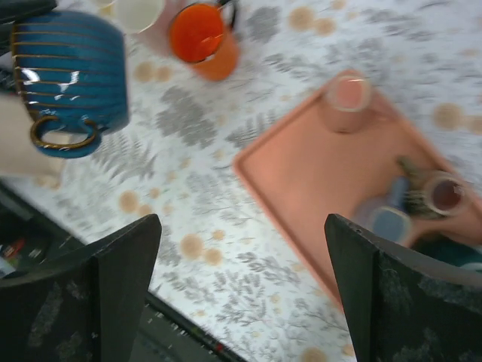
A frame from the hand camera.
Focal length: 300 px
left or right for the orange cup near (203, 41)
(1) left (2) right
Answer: 1
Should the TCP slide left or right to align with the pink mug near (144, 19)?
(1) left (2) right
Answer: 1
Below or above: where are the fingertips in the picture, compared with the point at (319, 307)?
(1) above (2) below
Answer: 1
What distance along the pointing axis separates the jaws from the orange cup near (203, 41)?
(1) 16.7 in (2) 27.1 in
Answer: 1
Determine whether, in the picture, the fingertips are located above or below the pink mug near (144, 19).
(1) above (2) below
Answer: 2
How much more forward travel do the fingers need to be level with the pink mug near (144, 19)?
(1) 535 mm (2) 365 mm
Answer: 2
